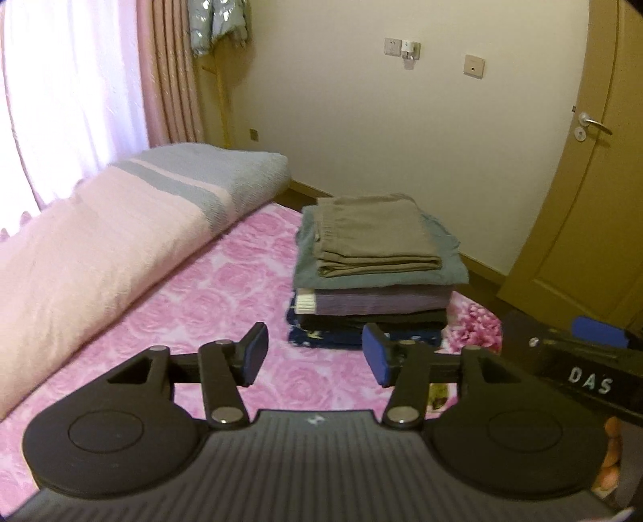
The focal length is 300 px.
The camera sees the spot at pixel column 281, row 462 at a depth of 49 mm.
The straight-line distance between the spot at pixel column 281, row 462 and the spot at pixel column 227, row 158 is 1110 mm.
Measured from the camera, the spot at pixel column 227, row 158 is 1020 mm away.
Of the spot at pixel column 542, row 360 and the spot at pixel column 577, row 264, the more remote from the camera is the spot at pixel column 577, row 264.
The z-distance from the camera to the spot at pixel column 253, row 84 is 1803 mm.
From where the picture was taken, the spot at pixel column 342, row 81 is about 1475 mm away.
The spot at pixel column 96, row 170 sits 1230 mm from the camera.
